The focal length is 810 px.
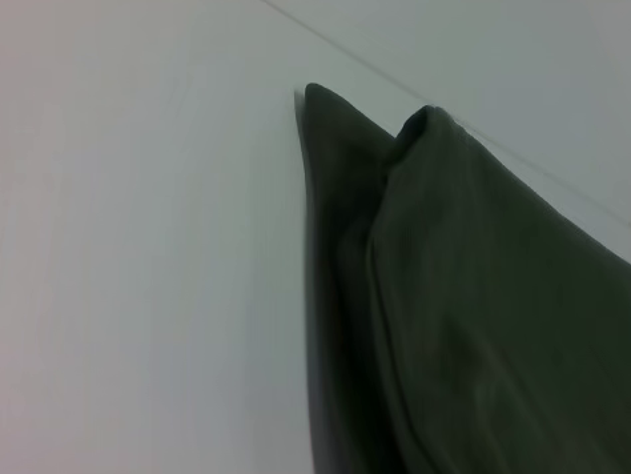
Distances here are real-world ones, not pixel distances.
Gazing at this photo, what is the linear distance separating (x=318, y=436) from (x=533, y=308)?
13.7cm

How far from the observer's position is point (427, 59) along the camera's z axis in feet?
1.354

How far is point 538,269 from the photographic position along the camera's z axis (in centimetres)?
34.7

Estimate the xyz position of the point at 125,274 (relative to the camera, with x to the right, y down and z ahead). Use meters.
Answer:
(-0.050, 0.010, 0.213)

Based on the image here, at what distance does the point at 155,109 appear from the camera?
0.846 feet

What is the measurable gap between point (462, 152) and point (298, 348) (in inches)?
6.09

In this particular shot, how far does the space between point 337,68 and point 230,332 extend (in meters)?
0.161

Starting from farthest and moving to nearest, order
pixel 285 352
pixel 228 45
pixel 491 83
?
pixel 491 83 → pixel 228 45 → pixel 285 352

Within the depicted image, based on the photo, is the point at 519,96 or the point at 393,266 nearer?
the point at 393,266

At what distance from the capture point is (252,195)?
0.866 ft

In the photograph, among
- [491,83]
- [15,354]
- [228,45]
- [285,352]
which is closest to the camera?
[15,354]

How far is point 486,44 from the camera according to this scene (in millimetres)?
477

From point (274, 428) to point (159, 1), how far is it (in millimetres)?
162

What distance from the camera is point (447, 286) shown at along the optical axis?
0.297 meters

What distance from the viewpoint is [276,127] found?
0.965 ft

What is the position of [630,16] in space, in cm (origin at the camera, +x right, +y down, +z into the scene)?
(28.5, -20.0, 74.1)

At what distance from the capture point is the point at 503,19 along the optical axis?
0.520m

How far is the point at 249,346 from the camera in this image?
0.741 feet

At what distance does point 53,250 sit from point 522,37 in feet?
1.307

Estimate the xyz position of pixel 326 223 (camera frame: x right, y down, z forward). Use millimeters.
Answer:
(4, -5, 279)

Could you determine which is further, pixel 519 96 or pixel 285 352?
pixel 519 96

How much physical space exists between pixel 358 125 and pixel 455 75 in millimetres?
121

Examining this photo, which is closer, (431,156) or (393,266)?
(393,266)
